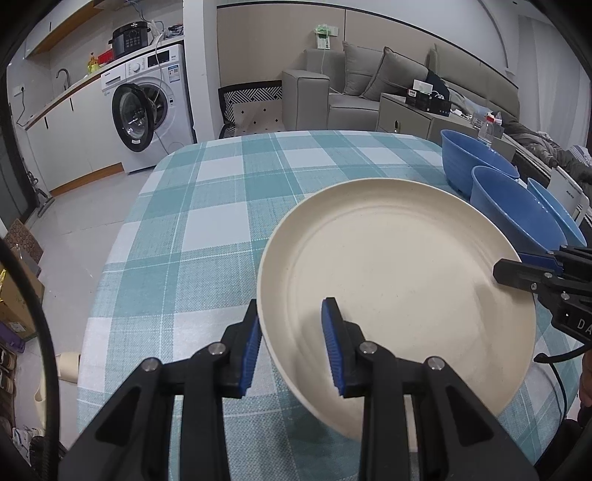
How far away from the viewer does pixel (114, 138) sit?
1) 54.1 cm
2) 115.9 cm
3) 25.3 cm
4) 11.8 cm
2)
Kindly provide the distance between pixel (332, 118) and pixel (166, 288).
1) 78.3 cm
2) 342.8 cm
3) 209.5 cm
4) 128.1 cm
4)
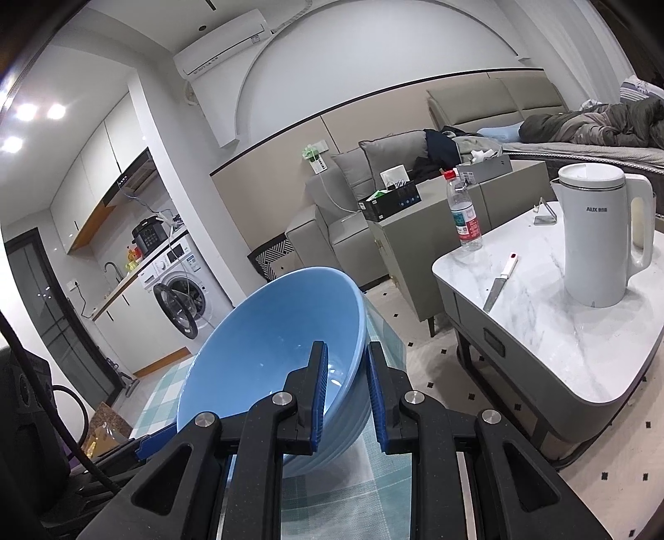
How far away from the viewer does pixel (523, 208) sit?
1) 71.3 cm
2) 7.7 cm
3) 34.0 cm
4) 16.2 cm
1)
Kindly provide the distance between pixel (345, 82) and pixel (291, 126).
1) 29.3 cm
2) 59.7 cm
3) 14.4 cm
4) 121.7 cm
2)
